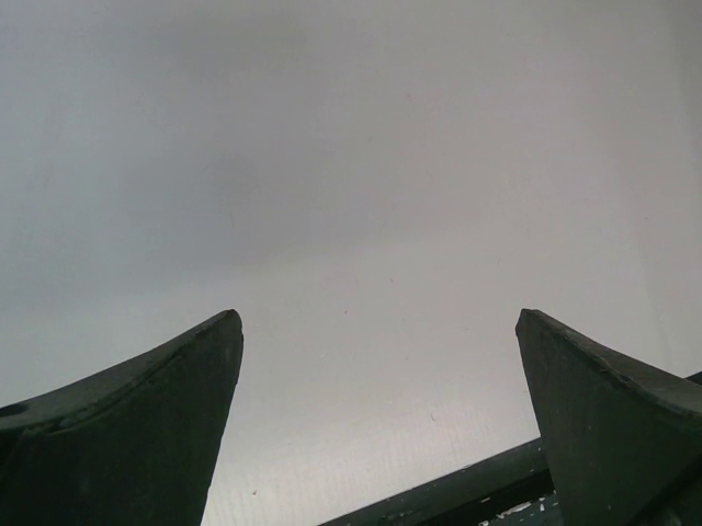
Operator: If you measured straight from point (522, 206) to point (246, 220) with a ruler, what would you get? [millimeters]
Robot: around 201 millimeters
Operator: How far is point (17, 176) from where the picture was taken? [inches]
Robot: around 10.3 inches
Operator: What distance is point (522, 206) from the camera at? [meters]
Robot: around 0.346 meters
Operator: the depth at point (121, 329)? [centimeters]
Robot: around 26.8 centimeters
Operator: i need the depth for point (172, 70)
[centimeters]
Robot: around 28.8 centimeters
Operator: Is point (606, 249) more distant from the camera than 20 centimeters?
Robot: yes
